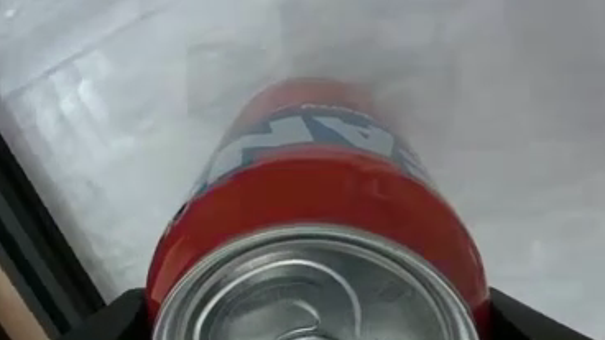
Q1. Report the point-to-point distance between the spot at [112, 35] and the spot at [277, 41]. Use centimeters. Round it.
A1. 6 cm.

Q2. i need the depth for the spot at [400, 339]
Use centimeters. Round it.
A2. 8 cm.

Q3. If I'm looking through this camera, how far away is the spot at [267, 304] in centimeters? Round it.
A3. 8 cm.

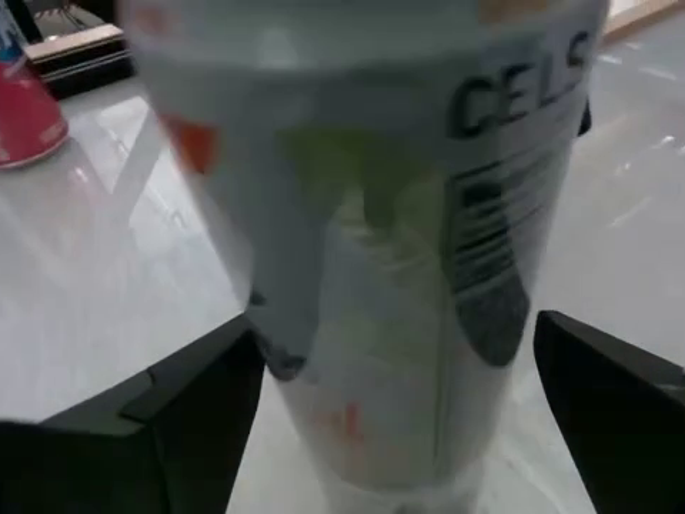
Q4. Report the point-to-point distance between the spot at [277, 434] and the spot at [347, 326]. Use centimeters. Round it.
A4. 12 cm.

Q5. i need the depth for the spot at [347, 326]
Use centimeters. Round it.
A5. 7 cm.

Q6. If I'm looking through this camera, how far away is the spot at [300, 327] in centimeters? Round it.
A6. 7 cm.

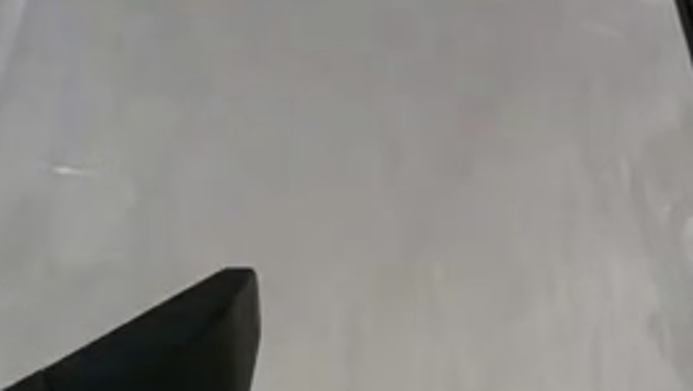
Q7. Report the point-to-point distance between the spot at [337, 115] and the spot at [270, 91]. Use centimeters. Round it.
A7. 4 cm.

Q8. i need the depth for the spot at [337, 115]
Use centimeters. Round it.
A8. 43 cm.

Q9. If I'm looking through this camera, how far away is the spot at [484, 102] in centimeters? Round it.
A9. 46 cm.

